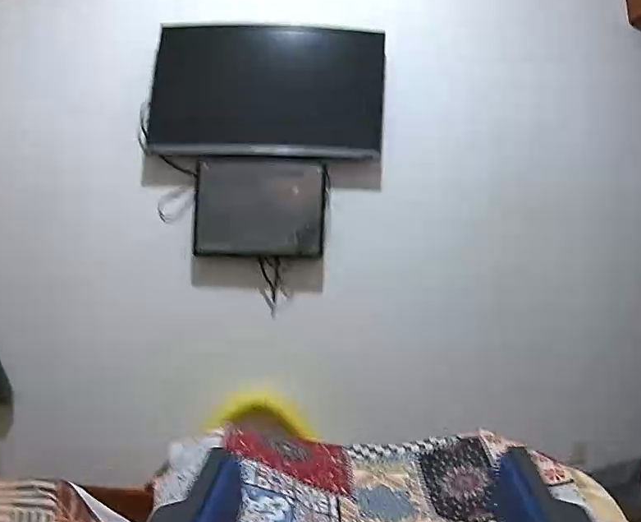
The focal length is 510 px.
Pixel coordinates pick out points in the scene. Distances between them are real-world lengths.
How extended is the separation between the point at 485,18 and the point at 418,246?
89.3cm

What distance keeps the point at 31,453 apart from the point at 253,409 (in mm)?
870

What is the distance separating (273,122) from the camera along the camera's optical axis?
1508 mm

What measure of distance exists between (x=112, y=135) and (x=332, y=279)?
87.4cm

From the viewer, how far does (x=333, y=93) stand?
152.5 centimetres

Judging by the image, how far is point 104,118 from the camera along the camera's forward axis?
1.537m

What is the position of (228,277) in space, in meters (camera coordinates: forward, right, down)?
(1.575, -0.289, 0.048)

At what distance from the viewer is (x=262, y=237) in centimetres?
151.2

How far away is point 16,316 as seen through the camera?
4.951 feet

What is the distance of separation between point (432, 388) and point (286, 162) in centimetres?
87.5

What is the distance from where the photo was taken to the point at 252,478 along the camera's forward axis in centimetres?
74.3

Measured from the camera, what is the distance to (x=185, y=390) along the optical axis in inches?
61.59

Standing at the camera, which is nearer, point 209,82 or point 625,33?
point 209,82

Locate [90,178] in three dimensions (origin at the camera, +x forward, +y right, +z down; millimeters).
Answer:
(1535, -758, -287)

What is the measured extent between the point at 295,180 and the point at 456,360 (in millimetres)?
795

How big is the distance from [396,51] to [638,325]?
54.13 inches

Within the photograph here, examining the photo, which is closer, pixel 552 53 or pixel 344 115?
pixel 344 115

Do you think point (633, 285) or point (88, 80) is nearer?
point (88, 80)

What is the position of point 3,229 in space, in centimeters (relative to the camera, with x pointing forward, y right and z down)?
(150.6, -110.1, -14.3)

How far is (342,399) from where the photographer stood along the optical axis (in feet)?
5.269

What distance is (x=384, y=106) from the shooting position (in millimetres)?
1606
